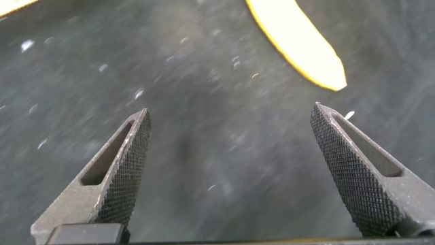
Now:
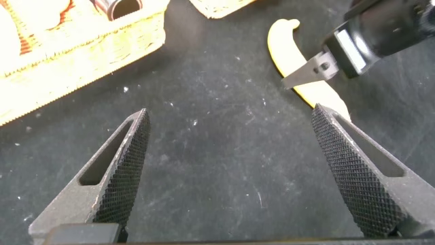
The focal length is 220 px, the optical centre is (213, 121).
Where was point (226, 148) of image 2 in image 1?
[183, 126]
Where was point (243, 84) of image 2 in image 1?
[208, 37]
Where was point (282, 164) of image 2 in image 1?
[257, 143]
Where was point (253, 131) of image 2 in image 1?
[221, 102]
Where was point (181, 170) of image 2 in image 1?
hidden
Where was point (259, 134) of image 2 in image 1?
[228, 106]
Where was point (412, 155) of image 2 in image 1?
[408, 123]
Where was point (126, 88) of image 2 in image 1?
[28, 44]
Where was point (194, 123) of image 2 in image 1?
[138, 94]
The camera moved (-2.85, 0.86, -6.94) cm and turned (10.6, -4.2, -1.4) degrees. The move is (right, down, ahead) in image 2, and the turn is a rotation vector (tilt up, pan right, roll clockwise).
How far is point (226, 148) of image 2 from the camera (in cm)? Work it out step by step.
Match in image 1: (183, 126)
Lens distortion: small
With the camera's turn undone = (183, 126) rotated by (-10.6, 4.2, 1.4) degrees = (198, 167)
Shift in x = 198 - 226 = -28 px
Pixels from centre = 198 - 213 = -15 px
Depth = (focal length · move right - pixels from centre · move ahead) / shift = (220 · (-2.85) - (-15) · (-6.94)) / (-28) = (-627 - 104.1) / (-28) = -731.1 / (-28) = 26.1 cm
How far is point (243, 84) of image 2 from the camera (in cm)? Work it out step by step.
Match in image 1: (208, 37)
Lens distortion: small
With the camera's turn undone = (208, 37) rotated by (-10.6, 4.2, 1.4) degrees = (225, 81)
Shift in x = 225 - 243 = -18 px
Pixels from centre = 225 - 213 = 12 px
Depth = (focal length · move right - pixels from centre · move ahead) / shift = (220 · (-2.85) - 12 · (-6.94)) / (-18) = (-627 - (-83.28)) / (-18) = -543.72 / (-18) = 30.2 cm
